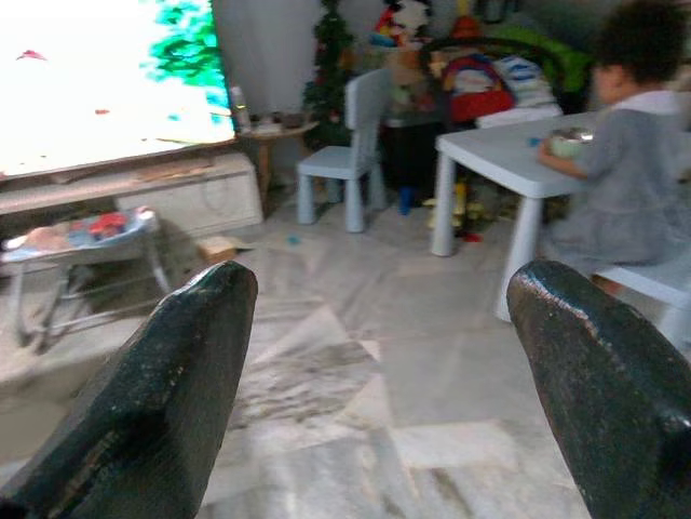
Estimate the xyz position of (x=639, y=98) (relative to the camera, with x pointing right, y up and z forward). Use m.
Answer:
(0.652, 0.341, 0.978)

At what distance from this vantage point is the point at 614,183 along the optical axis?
1038mm

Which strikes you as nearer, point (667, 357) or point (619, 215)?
point (667, 357)

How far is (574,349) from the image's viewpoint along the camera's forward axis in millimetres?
74

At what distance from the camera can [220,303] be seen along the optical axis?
79mm

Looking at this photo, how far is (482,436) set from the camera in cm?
101.3

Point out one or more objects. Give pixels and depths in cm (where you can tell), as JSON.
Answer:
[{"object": "small table", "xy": [507, 162]}, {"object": "seated person", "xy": [637, 162], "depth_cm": 99.3}]

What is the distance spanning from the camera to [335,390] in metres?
1.144

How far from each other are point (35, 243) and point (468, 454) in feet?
4.490

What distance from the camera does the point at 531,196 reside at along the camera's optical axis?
1.143 metres

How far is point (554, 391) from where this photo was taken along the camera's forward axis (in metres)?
0.082

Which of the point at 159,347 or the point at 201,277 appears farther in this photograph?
the point at 201,277

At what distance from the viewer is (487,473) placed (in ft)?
3.092

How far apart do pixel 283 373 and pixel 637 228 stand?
96.4 cm

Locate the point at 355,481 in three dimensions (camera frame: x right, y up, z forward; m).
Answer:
(0.019, -0.494, 0.942)

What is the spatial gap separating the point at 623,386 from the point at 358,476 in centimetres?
100.6
